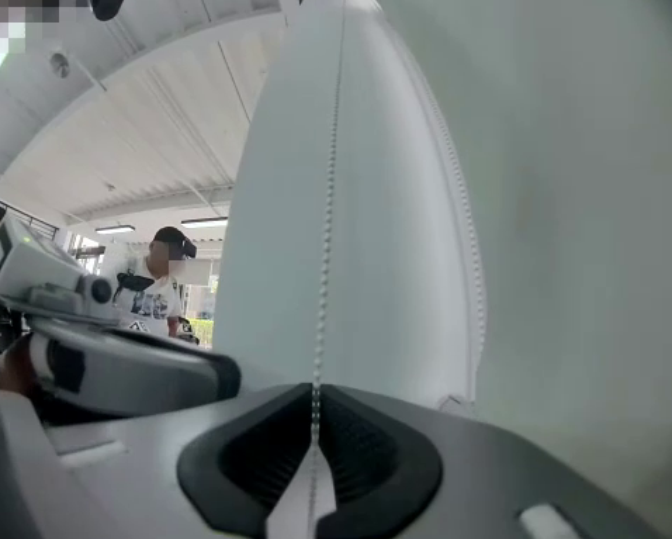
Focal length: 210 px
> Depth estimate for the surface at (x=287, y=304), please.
approx. 0.149 metres
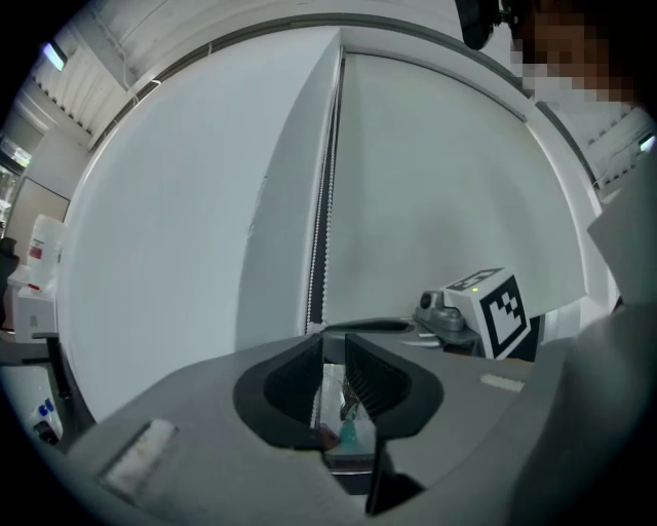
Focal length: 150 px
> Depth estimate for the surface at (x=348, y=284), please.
approx. 0.256 metres
